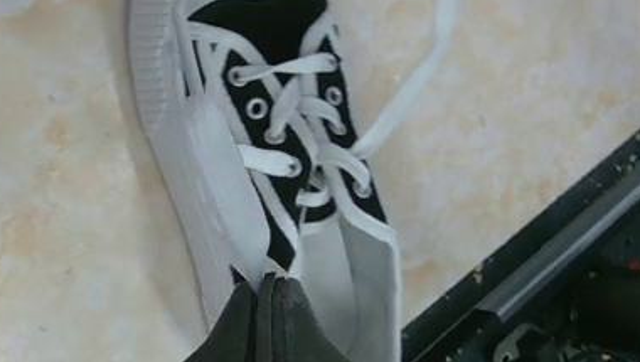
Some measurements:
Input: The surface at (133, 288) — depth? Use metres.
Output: Maybe 0.347 metres.
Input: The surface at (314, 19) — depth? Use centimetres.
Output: Its depth is about 33.1 centimetres.
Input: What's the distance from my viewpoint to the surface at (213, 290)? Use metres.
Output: Somewhere near 0.347 metres.
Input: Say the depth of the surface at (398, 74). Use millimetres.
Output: 423 millimetres or so.
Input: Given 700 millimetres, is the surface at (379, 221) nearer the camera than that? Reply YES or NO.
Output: YES
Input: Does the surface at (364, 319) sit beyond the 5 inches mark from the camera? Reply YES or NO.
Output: YES
